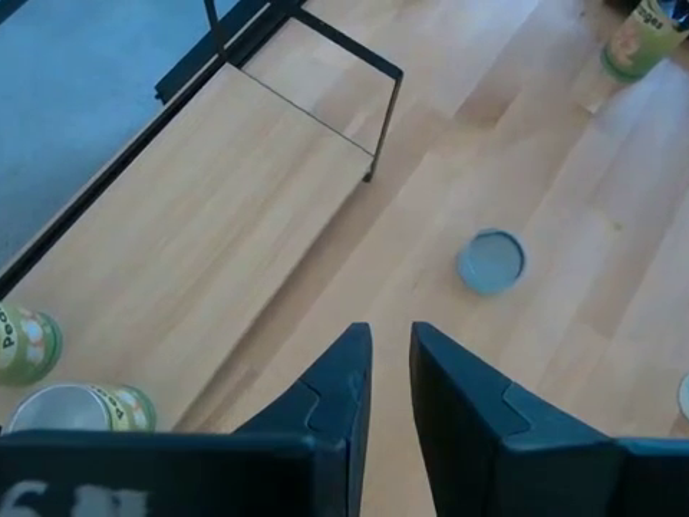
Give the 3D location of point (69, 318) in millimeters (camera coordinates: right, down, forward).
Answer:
(-251, 54, 421)

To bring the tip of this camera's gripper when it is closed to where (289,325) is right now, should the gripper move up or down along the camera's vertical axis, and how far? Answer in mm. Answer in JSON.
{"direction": "down", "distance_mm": 49}

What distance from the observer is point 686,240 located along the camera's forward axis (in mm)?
542

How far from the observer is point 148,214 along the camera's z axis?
0.454 m

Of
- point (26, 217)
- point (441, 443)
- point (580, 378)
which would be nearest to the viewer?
point (441, 443)

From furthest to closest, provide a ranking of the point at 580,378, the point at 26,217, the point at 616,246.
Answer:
1. the point at 26,217
2. the point at 616,246
3. the point at 580,378

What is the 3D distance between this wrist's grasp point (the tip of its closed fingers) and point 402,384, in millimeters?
381

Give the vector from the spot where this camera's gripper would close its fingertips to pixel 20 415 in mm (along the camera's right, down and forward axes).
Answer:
(-227, 85, 197)

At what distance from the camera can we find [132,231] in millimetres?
448

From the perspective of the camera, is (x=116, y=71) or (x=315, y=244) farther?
(x=116, y=71)

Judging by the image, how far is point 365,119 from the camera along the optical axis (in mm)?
555

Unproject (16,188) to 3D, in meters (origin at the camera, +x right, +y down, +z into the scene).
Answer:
(-0.977, -0.207, 1.370)

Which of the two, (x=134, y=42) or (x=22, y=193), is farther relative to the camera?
(x=134, y=42)

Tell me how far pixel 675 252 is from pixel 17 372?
2.220 feet

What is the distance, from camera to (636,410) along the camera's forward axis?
1.581 ft

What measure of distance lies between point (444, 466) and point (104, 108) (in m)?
1.673

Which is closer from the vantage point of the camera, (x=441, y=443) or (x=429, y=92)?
(x=441, y=443)

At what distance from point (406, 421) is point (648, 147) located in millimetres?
451

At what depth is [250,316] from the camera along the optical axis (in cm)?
43.6

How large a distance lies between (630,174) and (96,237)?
0.603 m

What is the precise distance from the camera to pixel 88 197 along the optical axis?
0.473 m

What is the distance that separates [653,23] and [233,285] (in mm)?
554

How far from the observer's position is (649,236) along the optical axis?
54.0 centimetres

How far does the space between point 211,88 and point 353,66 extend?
180mm

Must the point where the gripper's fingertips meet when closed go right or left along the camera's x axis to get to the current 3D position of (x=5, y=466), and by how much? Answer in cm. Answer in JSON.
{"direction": "left", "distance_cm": 3.6}

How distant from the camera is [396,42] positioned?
23.25 inches

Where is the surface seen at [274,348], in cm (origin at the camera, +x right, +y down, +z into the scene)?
(-7.1, 9.1, 47.2)
